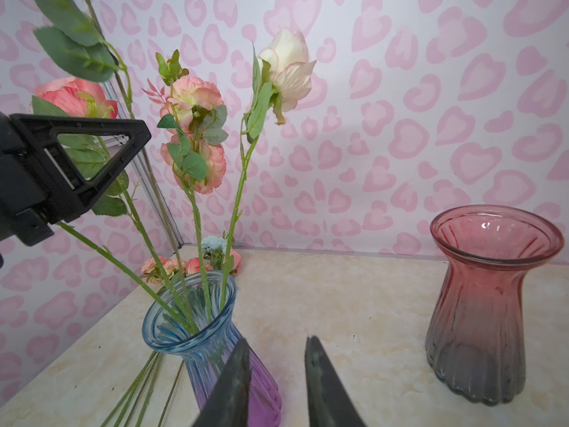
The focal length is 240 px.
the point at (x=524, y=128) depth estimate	40.8 cm
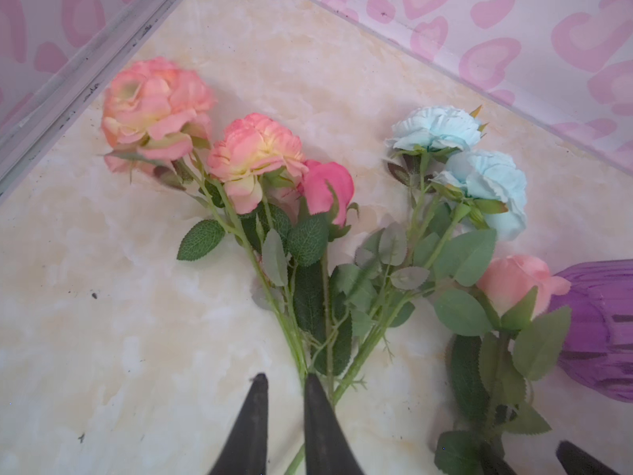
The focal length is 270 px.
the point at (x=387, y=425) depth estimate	21.0 cm
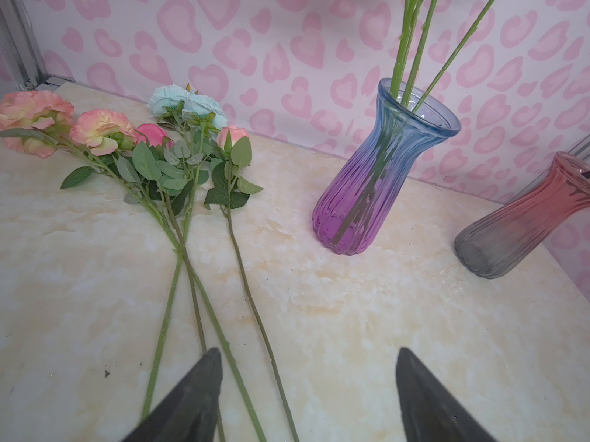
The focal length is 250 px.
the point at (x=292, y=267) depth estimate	35.2 cm
